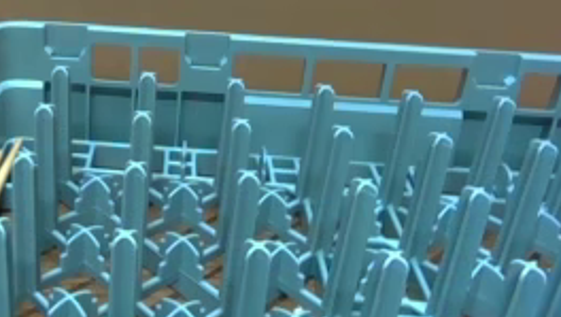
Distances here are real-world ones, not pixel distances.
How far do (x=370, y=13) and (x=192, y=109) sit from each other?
212mm

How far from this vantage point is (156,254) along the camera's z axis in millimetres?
379

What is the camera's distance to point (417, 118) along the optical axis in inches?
18.33

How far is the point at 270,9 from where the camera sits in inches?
23.28

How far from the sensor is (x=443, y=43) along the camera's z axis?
62.7 centimetres

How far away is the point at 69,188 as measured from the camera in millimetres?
414

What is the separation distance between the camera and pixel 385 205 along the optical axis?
45.6 cm

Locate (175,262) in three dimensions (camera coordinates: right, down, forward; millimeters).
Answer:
(-55, 54, 362)

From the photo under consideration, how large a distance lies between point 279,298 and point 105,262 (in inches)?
3.81

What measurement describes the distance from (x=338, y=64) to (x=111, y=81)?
15.6 cm

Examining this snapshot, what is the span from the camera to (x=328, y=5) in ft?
1.954

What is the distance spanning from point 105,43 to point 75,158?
0.261 ft

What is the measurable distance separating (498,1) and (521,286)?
33.5cm

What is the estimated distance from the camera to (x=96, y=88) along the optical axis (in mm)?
453

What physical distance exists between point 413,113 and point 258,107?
0.317 ft

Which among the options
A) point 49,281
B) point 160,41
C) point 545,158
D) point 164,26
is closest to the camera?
point 49,281

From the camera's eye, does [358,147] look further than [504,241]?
Yes

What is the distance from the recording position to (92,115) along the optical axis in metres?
0.461

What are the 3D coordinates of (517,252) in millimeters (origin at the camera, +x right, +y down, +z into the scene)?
(125, 50, 418)

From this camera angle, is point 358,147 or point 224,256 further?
point 358,147

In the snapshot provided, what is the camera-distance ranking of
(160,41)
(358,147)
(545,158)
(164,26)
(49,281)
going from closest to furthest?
(49,281)
(545,158)
(160,41)
(358,147)
(164,26)

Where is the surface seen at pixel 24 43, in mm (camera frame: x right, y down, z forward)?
(-168, -75, 430)

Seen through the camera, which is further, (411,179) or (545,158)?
(411,179)
